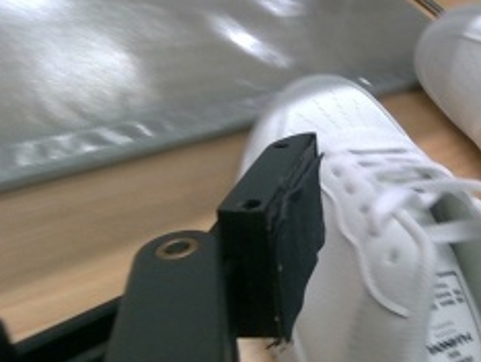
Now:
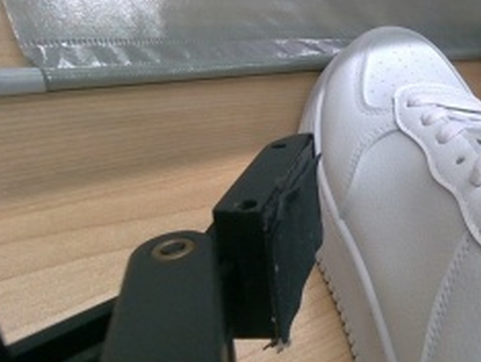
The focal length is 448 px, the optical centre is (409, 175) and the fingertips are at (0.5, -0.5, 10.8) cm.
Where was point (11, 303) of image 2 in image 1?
out of view
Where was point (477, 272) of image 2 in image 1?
[375, 327]
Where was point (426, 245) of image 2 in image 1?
[336, 302]
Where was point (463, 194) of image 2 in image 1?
[363, 245]
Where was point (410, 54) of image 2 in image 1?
[332, 101]
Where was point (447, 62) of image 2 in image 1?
[374, 101]
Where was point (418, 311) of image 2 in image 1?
out of view
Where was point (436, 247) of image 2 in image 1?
[344, 302]
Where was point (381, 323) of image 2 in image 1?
out of view
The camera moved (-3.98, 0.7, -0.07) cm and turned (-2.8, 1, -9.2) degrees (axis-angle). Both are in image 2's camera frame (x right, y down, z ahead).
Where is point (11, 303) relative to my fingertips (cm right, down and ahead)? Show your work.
Same point in image 1: out of view, so can't triangulate
Depth: about 15.0 cm
Right of the camera: about -13.5 cm
Down from the camera: about 4.3 cm
From the fingertips = (right, down, depth) - fingertips = (-13.5, 4.3, 15.0) - (0.5, -0.5, 10.8) = (-14.0, 4.8, 4.2) cm
Between the fingers? no
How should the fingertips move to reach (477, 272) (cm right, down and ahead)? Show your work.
Same point in image 1: (375, 327)
Lens distortion: small
Without the rotation = (375, 327) rotated by (2.8, -1, 9.2) degrees = (346, 295)
Disparity in x = 346 - 477 = -131 px
Pixels from centre = 346 - 409 = -63 px
Depth = (focal length * move right - pixels from centre * move ahead) / disparity = (448 * (-3.98) - (-63) * (-0.07)) / (-131) = (-1783.04 - 4.41) / (-131) = -1787.45 / (-131) = 13.6 cm
Right of the camera = (x - centre x) * depth / focal length = (477 - 409) * 13.6 / 448 = 2.1 cm
Down from the camera = (y - centre y) * depth / focal length = (272 - 175) * 13.6 / 448 = 2.9 cm
From the fingertips = (right, down, depth) - fingertips = (2.1, 2.9, 13.6) - (0.5, -0.5, 10.8) = (1.6, 3.4, 2.8) cm
Between the fingers? no
